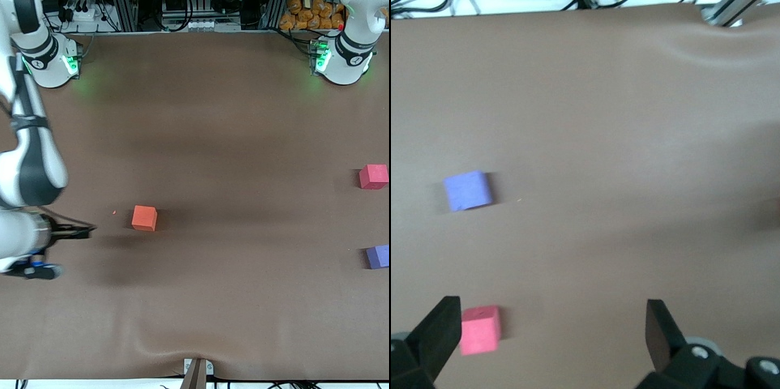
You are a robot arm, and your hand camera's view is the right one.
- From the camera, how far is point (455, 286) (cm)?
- That's 58cm.
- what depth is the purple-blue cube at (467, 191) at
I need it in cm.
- 53cm.
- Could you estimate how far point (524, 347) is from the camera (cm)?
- About 61cm.
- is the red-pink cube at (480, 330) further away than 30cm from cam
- Yes.
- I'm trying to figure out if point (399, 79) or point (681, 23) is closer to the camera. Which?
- Closer: point (399, 79)
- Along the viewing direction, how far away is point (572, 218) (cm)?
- Roughly 62cm.
